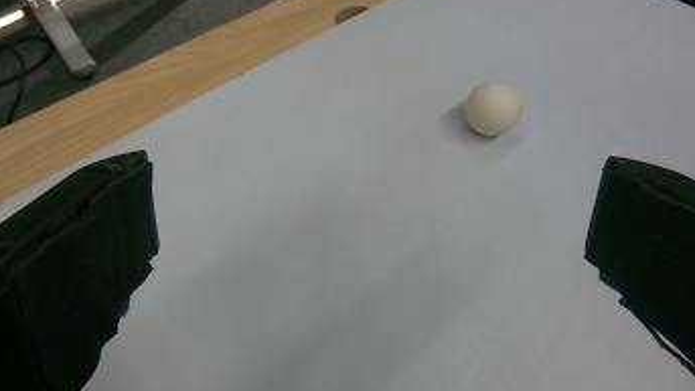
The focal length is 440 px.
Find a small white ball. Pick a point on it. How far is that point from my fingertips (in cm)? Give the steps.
Where the fingertips would meet: pixel (367, 183), depth ≈ 11.4 cm
Small white ball: pixel (493, 104), depth ≈ 31.3 cm
Ahead = object depth − fingertip depth = 31.3 − 11.4 = 19.9 cm
Right of the fingertips ≈ 10.7 cm
Down from the fingertips ≈ -4.3 cm
Distance = √(ahead² + right² + down²) = √(19.9² + 10.7² + (-4.3)²) = 23.0 cm
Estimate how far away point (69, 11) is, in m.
1.506
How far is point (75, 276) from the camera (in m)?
0.065
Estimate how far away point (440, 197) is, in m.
0.305
